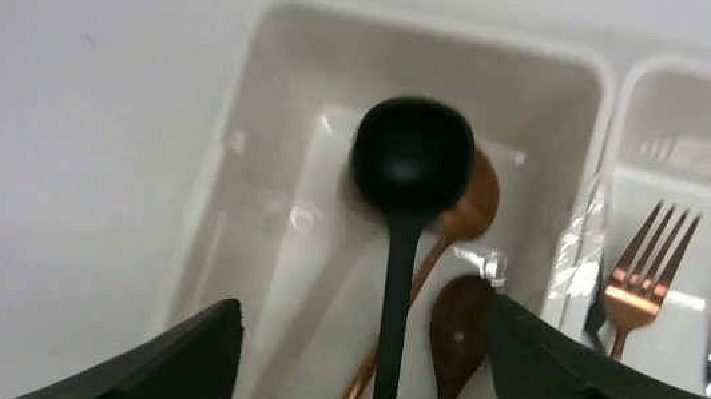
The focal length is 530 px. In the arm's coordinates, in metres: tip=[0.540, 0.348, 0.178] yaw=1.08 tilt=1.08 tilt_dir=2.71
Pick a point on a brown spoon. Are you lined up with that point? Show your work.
Brown spoon: pixel (461, 330)
Spot straight below the gripper: (398, 323)
Offset right in the image ≈ 0.028 m
Offset up in the image ≈ -0.002 m
Image right, in the arm's axes = (cos(yaw), sin(yaw)) = (cos(1.08), sin(1.08)) = (0.471, 0.882)
Image up, in the arm's axes = (-sin(yaw), cos(yaw)) = (-0.882, 0.471)
Move = offset right · image right + offset up · image up = 0.028 · (0.471, 0.882) + (-0.002) · (-0.882, 0.471) = (0.015, 0.024) m
Target = tip + move = (0.540, 0.348) + (0.015, 0.024) = (0.555, 0.372) m
Distance to move = √(0.015² + 0.024²) = 0.028 m
Lined up (within 0.02 m)? 0.028 ≥ 0.02, so no
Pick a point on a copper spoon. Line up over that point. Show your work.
Copper spoon: pixel (477, 204)
Spot straight below the gripper: (398, 323)
Offset right in the image ≈ 0.039 m
Offset up in the image ≈ 0.058 m
Image right, in the arm's axes = (cos(yaw), sin(yaw)) = (cos(1.08), sin(1.08)) = (0.471, 0.882)
Image up, in the arm's axes = (-sin(yaw), cos(yaw)) = (-0.882, 0.471)
Move = offset right · image right + offset up · image up = 0.039 · (0.471, 0.882) + 0.058 · (-0.882, 0.471) = (-0.033, 0.062) m
Target = tip + move = (0.540, 0.348) + (-0.033, 0.062) = (0.507, 0.410) m
Distance to move = √((-0.033)² + 0.062²) = 0.070 m
Lined up before moving (within 0.02 m)? 0.070 ≥ 0.02, so no
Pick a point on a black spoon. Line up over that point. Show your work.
Black spoon: pixel (413, 156)
Spot straight below the gripper: (398, 323)
Offset right in the image ≈ 0.009 m
Offset up in the image ≈ 0.076 m
Image right, in the arm's axes = (cos(yaw), sin(yaw)) = (cos(1.08), sin(1.08)) = (0.471, 0.882)
Image up, in the arm's axes = (-sin(yaw), cos(yaw)) = (-0.882, 0.471)
Move = offset right · image right + offset up · image up = 0.009 · (0.471, 0.882) + 0.076 · (-0.882, 0.471) = (-0.063, 0.044) m
Target = tip + move = (0.540, 0.348) + (-0.063, 0.044) = (0.477, 0.392) m
Distance to move = √((-0.063)² + 0.044²) = 0.077 m
Lined up before moving (within 0.02 m)? 0.077 ≥ 0.02, so no
